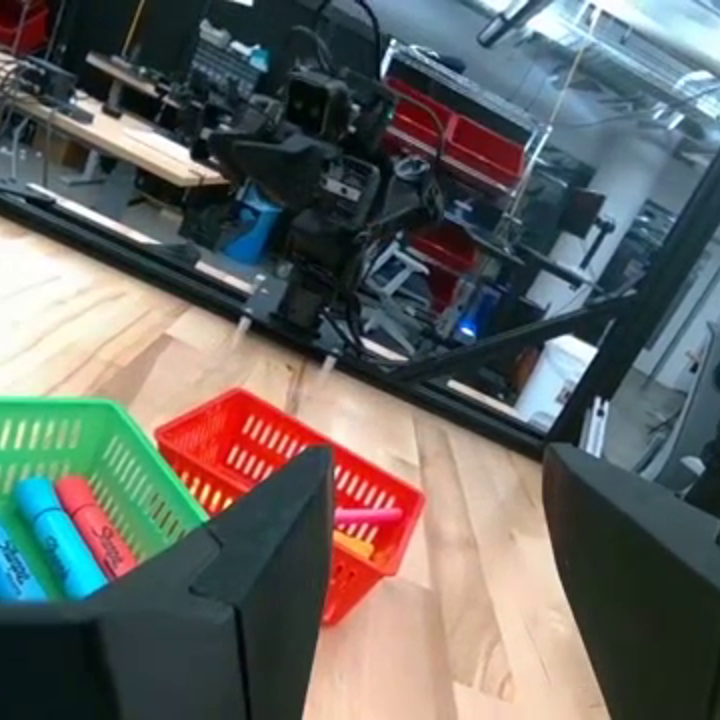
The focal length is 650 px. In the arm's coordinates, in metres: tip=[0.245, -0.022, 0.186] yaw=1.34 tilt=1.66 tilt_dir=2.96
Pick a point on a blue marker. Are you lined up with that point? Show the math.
Blue marker: pixel (71, 559)
Where the gripper would land if lowered straight down: below the picture
Offset right in the picture ≈ -0.083 m
Offset up in the picture ≈ 0.161 m
Picture right, in the arm's axes = (cos(yaw), sin(yaw)) = (cos(1.34), sin(1.34)) = (0.229, 0.973)
Picture up, in the arm's axes = (-sin(yaw), cos(yaw)) = (-0.973, 0.229)
Move = offset right × picture right + offset up × picture up = -0.083 × (0.229, 0.973) + 0.161 × (-0.973, 0.229) = (-0.176, -0.044) m
Goal = tip + move = (0.245, -0.022) + (-0.176, -0.044) = (0.069, -0.066) m
Length of the move = √((-0.176)² + (-0.044)²) = 0.181 m
Lined up (within 0.02 m)? 0.181 ≥ 0.02, so no
